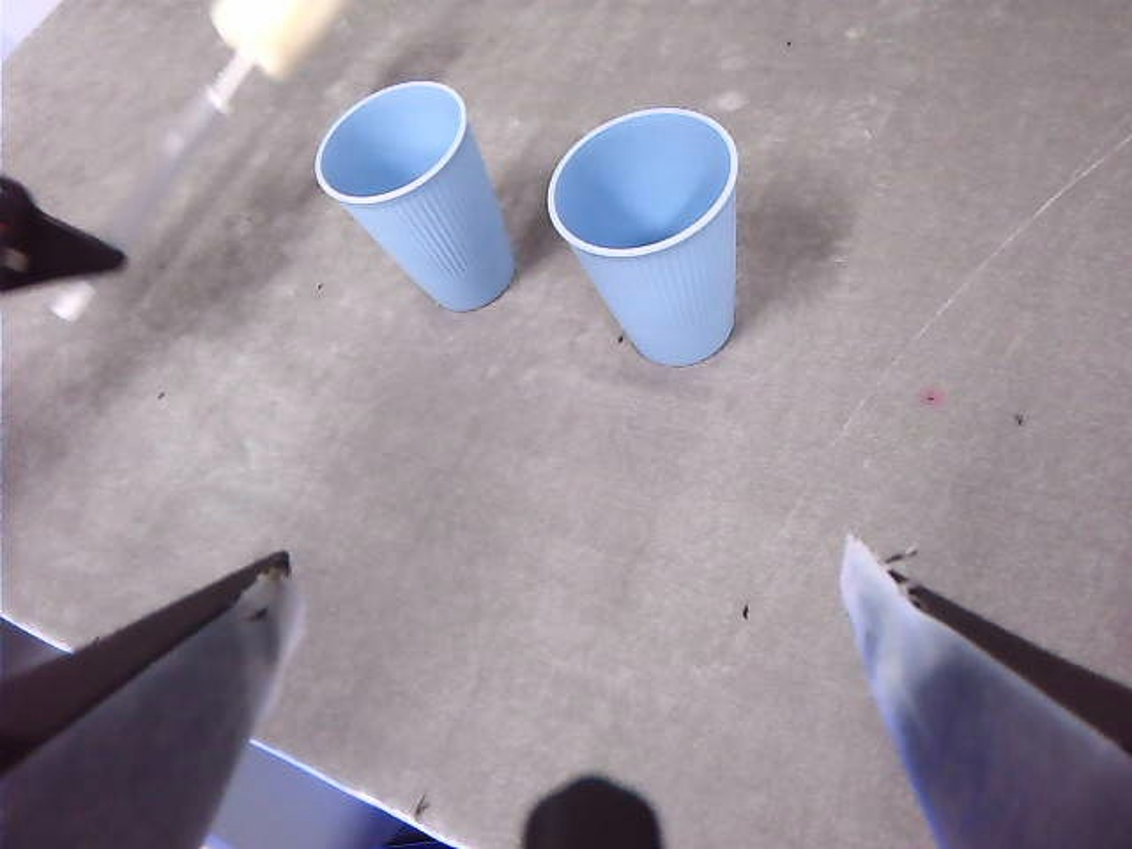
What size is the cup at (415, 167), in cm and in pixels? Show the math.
True size ≈ 12.1 cm
Endpoints: (353, 104), (514, 268)
Size in the image = √((514 − 353)² + (268 − 104)²) = 230 px
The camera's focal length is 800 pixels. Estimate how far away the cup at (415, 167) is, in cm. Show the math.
Depth = focal length × true size / size in the image = 800 × 12.1 / 230 = 42.1 cm
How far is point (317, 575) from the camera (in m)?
0.419
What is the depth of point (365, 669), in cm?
38.6
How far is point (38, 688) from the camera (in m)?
0.084
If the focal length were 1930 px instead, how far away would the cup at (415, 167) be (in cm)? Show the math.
Depth = focal length × true size / size in the image = 1930 × 12.1 / 230 = 101.5 cm
